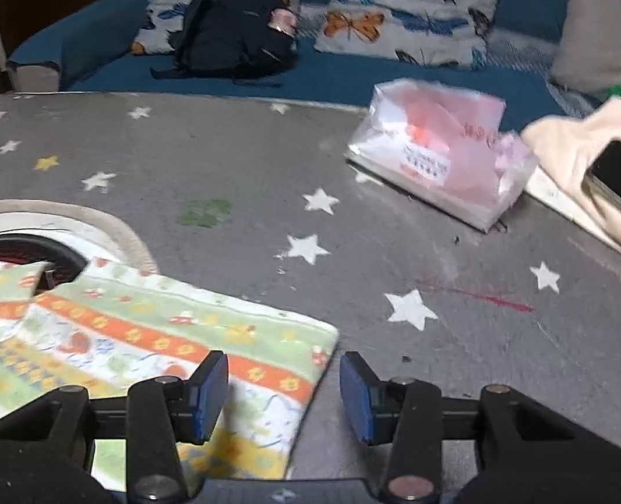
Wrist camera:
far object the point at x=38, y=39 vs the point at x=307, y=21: the point at x=307, y=21
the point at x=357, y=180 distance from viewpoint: 30.4 centimeters
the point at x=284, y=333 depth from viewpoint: 19.9 centimeters
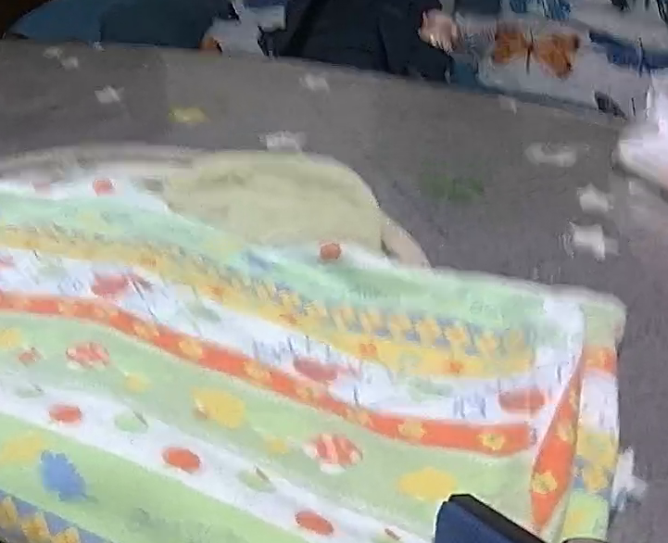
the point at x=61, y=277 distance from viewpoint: 23.3 centimeters
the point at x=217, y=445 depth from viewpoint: 16.7 centimeters
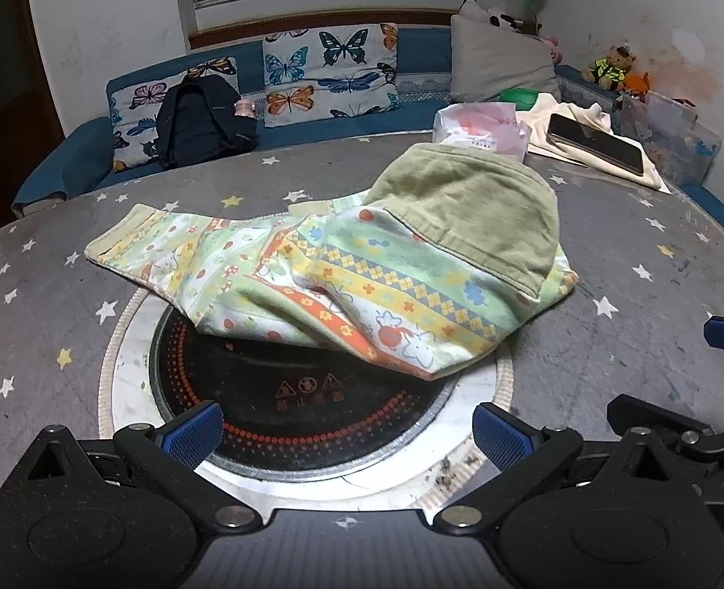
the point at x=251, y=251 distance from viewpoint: 28.2 centimeters
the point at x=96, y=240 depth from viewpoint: 35.1 centimeters
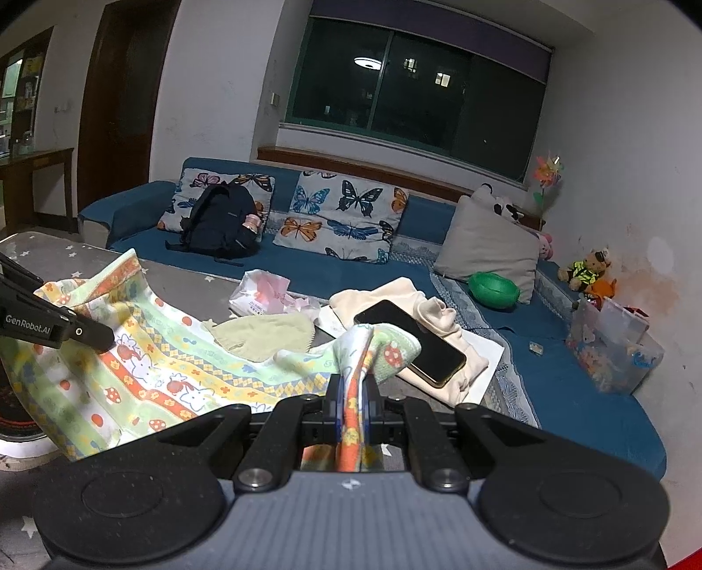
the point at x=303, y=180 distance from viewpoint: 168.4 centimeters
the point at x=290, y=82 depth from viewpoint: 205.6 centimeters
